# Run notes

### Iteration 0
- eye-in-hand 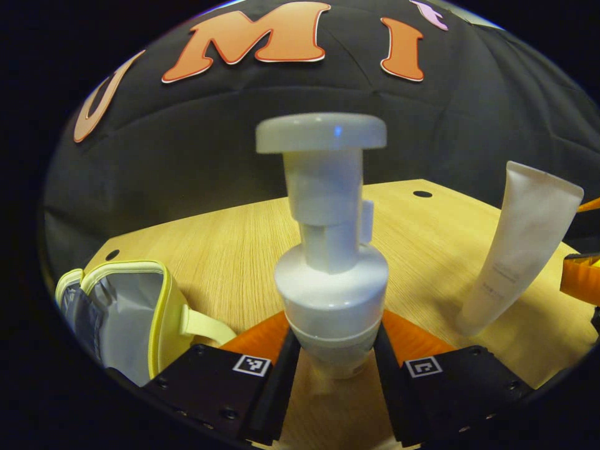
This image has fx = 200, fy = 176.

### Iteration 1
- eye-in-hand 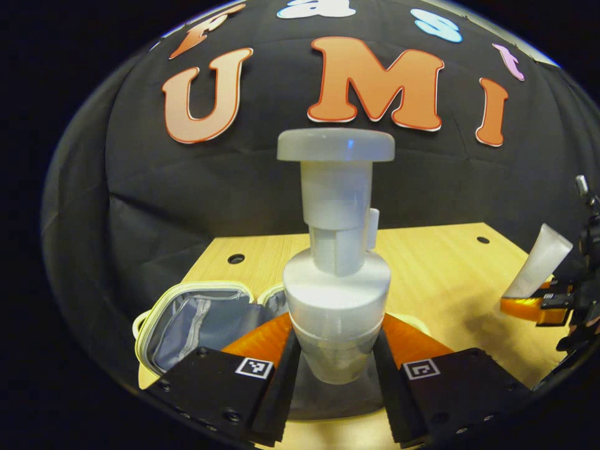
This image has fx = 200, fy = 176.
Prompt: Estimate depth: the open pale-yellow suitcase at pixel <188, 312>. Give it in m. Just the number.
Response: 0.344

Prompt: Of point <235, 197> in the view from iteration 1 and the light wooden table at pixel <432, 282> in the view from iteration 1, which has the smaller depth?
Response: light wooden table at pixel <432, 282> in the view from iteration 1

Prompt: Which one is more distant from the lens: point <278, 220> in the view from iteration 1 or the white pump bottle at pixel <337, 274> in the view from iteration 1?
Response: point <278, 220> in the view from iteration 1

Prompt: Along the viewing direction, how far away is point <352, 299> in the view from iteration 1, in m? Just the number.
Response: 0.073

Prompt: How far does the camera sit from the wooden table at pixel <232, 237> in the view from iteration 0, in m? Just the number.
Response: 0.353

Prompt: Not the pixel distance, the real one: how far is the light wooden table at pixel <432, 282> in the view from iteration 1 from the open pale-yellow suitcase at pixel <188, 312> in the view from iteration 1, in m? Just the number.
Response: 0.566

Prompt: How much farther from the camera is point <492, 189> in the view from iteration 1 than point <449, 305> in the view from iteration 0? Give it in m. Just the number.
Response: 0.352

